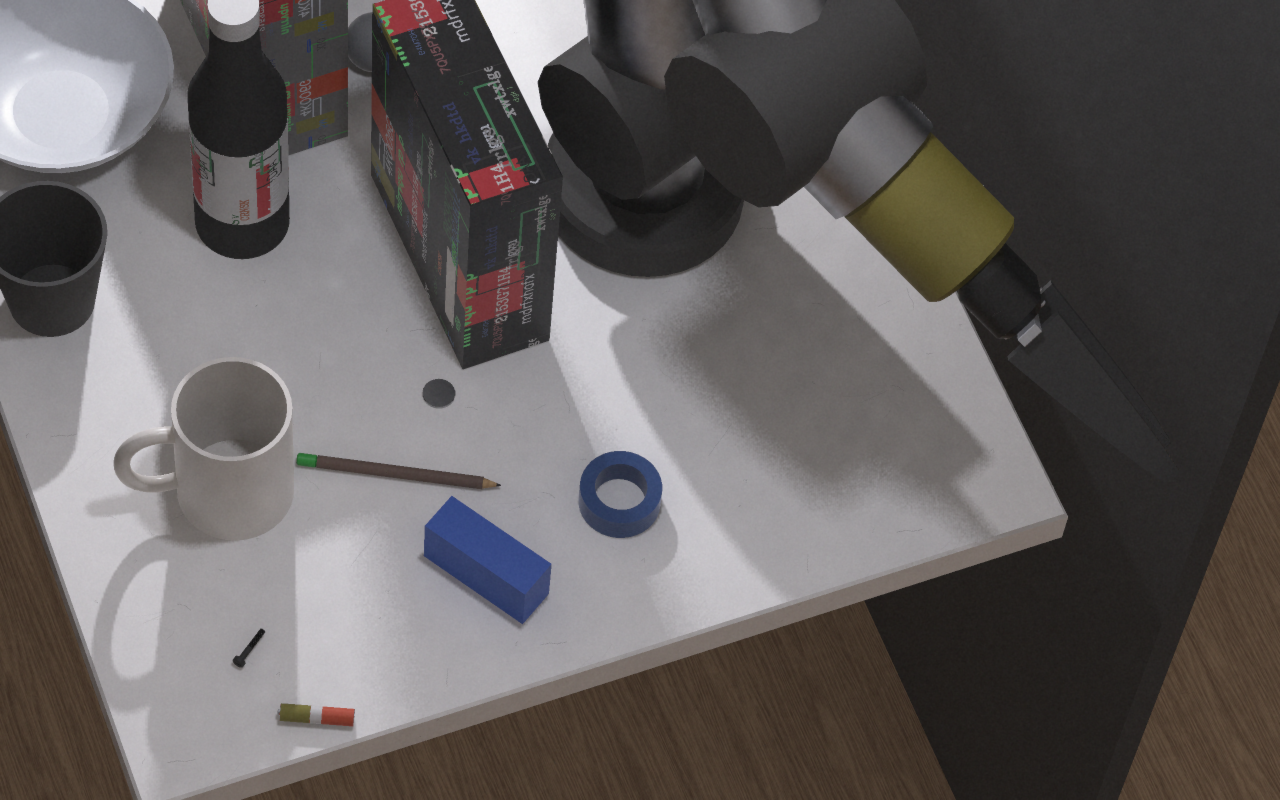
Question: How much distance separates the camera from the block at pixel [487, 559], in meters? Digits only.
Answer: 2.42

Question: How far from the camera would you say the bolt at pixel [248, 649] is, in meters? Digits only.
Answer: 2.41

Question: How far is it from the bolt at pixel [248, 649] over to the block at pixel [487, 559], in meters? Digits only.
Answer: 0.15

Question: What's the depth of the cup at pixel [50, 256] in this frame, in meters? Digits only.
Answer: 2.54

